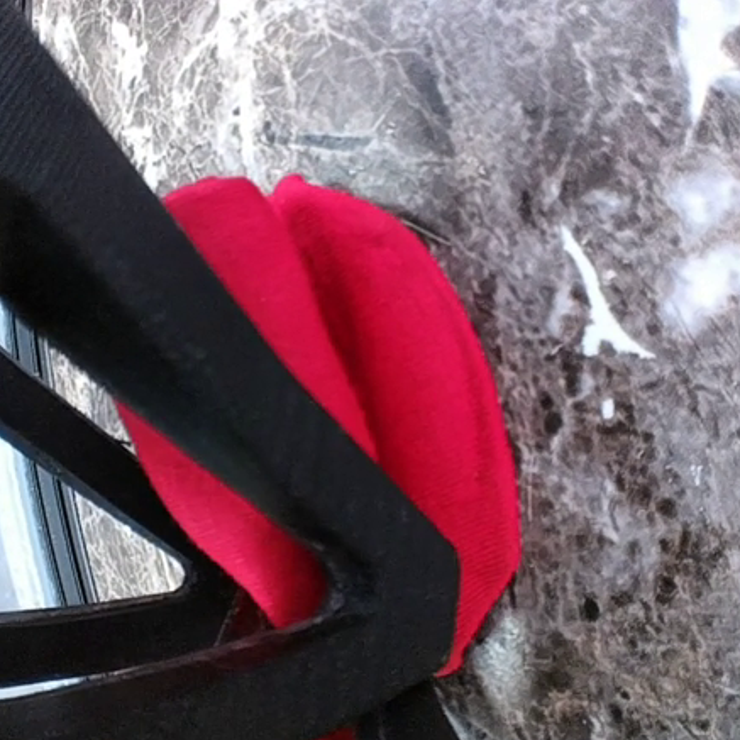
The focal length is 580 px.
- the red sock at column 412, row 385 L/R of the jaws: right
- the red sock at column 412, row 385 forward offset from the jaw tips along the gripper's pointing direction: 0.012 m
